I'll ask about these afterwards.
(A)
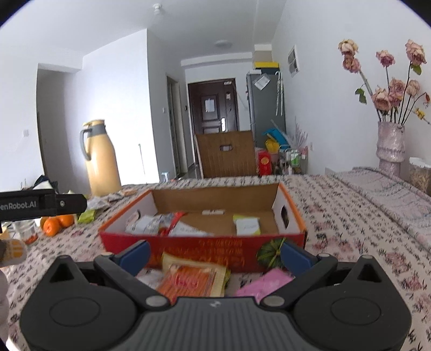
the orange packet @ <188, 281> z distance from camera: 22.5 cm
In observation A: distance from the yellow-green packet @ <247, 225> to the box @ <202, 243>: 13.5 cm
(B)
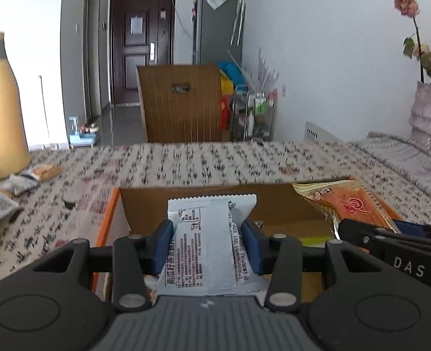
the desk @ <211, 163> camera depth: 53.6 cm
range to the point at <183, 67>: 110.2 cm
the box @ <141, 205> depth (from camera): 30.9 cm
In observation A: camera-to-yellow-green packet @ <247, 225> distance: 37.4 cm
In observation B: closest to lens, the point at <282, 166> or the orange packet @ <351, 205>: The orange packet @ <351, 205>
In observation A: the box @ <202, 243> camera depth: 26.5 cm
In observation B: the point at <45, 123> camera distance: 225.1 cm
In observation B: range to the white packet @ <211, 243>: 12.4 cm
